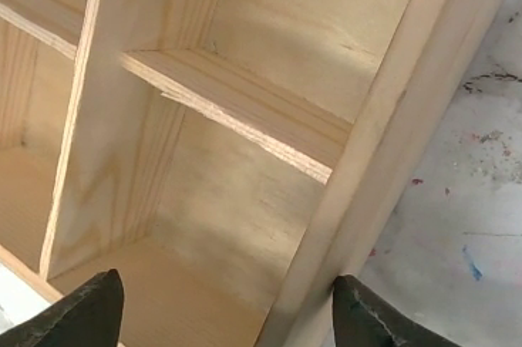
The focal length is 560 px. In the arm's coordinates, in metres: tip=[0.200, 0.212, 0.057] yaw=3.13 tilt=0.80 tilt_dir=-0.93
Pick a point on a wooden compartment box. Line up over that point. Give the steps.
Wooden compartment box: pixel (179, 78)
Going straight down, the gripper lands at: (299, 244)
Gap right in the picture: about -0.016 m
Gap up in the picture: about 0.054 m
Picture right, in the arm's axes = (cos(yaw), sin(yaw)) = (cos(3.13), sin(3.13)) = (-1.000, 0.012)
Picture up, in the arm's axes = (-sin(yaw), cos(yaw)) = (-0.012, -1.000)
Move = gap right * picture right + gap up * picture up = -0.016 * (-1.000, 0.012) + 0.054 * (-0.012, -1.000) = (0.015, -0.054) m
New position = tip + move = (0.200, 0.212) + (0.015, -0.054) = (0.215, 0.158) m
Length of the move = sqrt(0.015^2 + (-0.054)^2) = 0.056 m
Already lined up (within 0.02 m)? 0.056 >= 0.02, so no
